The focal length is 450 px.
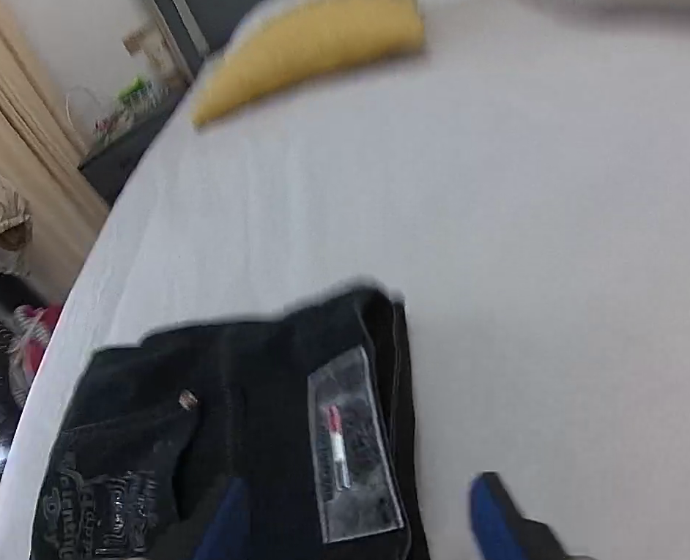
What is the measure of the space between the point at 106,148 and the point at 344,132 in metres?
1.334

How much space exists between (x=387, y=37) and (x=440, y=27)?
0.192 m

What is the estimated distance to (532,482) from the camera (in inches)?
6.82

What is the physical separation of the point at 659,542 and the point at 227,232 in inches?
16.72

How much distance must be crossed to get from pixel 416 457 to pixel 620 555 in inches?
4.30

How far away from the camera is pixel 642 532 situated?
135 mm

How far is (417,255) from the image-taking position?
307 mm

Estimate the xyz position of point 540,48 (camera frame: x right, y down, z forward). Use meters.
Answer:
(0.268, -0.343, 0.536)

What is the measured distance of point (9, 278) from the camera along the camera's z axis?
1095 mm

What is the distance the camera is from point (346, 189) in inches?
16.07

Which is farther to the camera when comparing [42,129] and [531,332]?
[42,129]

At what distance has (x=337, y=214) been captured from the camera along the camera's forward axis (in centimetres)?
38.1

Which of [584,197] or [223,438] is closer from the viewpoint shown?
[223,438]

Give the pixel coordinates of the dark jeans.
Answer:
[274,500]

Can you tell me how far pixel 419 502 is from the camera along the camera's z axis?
0.185m

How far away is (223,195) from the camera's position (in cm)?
50.7

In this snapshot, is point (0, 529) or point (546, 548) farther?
point (0, 529)

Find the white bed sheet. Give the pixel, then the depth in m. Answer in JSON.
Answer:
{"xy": [611, 295], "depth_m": 0.229}

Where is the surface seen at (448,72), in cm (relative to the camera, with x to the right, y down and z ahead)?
(13.6, -28.9, 55.4)
